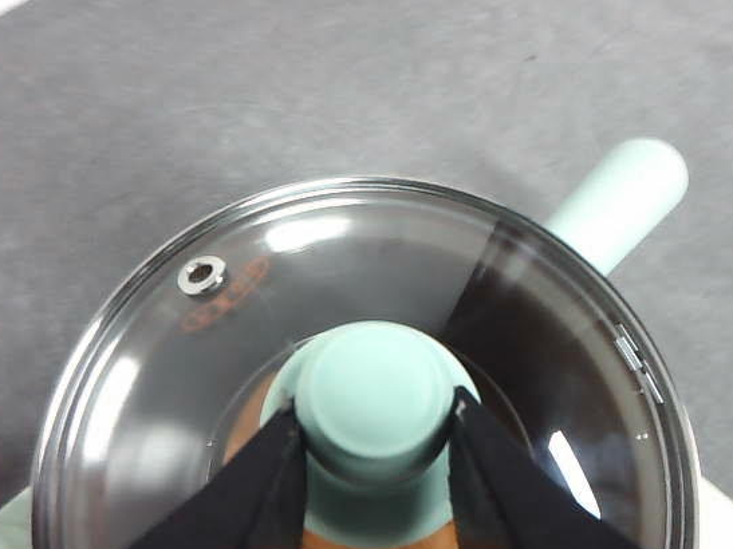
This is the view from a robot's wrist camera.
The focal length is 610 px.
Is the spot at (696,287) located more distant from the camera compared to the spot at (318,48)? No
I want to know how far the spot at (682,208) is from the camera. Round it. Close to 35 centimeters.
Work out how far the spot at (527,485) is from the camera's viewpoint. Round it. The depth is 8 centimeters.
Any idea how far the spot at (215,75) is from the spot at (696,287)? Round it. That's roughly 32 centimeters.
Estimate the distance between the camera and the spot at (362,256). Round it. Around 18 centimeters.
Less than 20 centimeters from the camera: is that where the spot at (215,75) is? No
